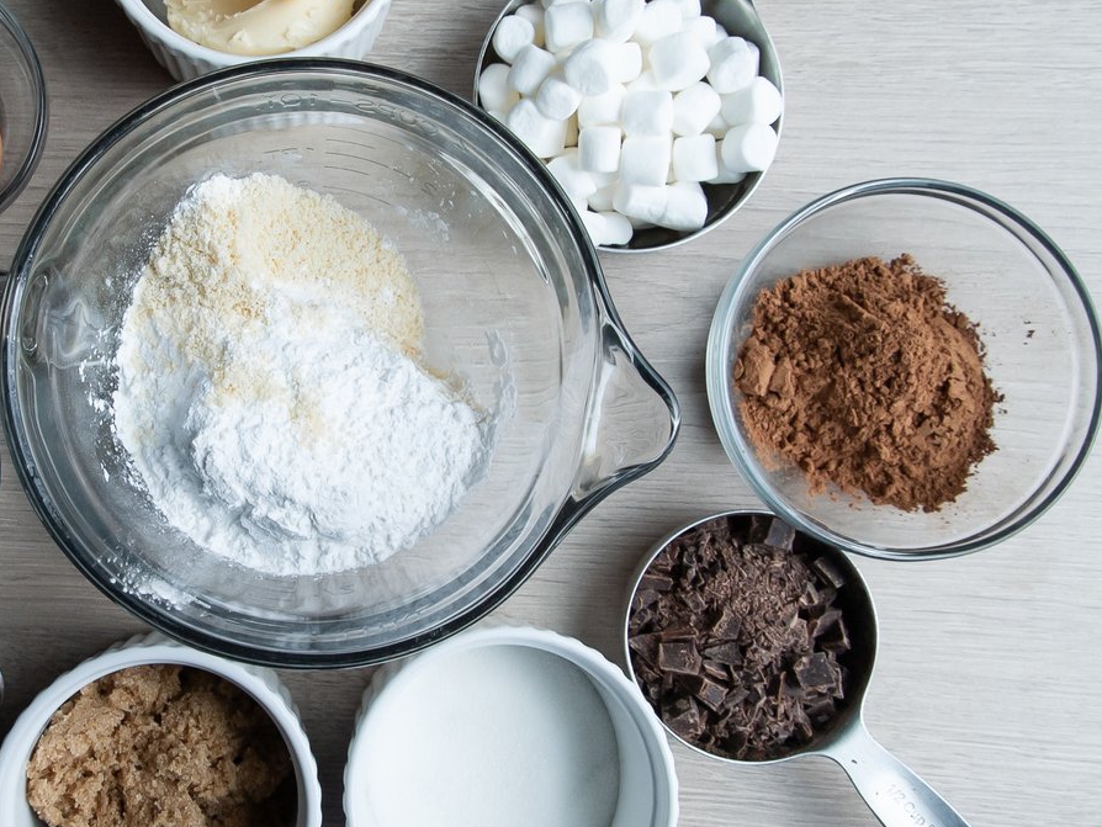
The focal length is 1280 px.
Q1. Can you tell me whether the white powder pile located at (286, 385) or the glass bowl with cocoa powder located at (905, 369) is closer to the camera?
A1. the white powder pile

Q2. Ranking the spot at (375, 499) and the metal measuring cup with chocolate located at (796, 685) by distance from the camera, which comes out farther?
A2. the metal measuring cup with chocolate located at (796, 685)

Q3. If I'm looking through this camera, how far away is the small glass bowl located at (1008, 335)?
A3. 41.7 cm

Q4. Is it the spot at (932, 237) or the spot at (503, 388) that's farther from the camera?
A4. the spot at (932, 237)

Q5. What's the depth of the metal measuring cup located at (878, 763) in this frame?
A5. 40.5 cm

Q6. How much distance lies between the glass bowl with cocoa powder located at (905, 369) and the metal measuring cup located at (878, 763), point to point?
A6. 12.7 cm

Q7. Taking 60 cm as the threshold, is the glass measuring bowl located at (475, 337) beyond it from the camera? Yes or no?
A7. no

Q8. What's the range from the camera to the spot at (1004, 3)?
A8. 42.6 cm

